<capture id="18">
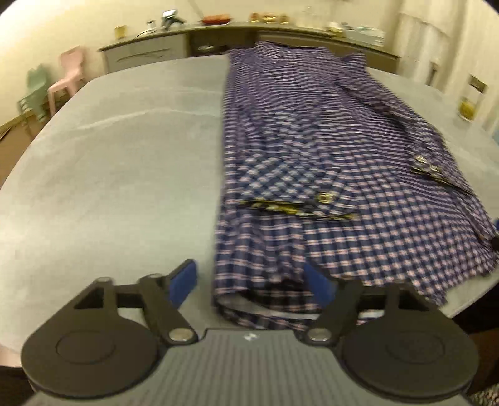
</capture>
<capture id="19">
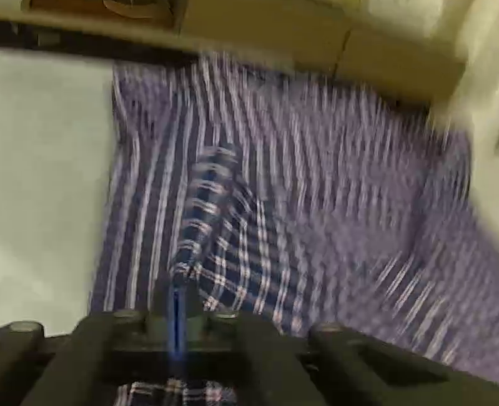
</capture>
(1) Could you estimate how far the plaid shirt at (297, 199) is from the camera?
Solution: 372 mm from the camera.
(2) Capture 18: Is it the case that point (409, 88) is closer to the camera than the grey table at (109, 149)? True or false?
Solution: False
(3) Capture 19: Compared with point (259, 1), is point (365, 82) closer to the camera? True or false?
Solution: False
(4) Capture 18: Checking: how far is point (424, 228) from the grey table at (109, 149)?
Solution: My estimate is 380 mm.
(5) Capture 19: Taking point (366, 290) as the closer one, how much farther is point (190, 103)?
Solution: Something like 111 mm.
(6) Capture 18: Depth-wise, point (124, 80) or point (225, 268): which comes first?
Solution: Looks like point (225, 268).
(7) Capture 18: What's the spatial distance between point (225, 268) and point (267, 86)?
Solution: ~336 mm
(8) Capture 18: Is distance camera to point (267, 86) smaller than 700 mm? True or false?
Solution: True
